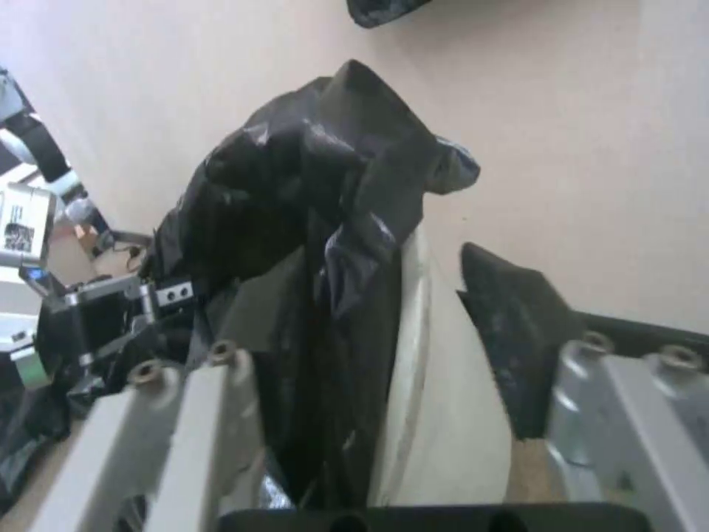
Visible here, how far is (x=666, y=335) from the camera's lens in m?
0.46

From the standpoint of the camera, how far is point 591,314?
1.645 ft

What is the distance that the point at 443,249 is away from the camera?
0.61 meters

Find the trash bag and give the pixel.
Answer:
(318, 207)

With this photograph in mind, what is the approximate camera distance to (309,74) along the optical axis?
0.55 metres
